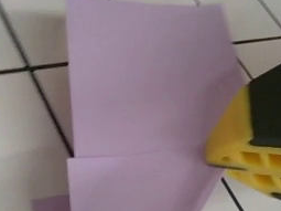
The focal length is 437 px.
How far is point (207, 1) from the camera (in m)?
0.436
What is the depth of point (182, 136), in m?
0.266
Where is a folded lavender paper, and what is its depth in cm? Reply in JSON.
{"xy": [138, 203], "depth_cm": 22.5}
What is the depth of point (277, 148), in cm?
18.4
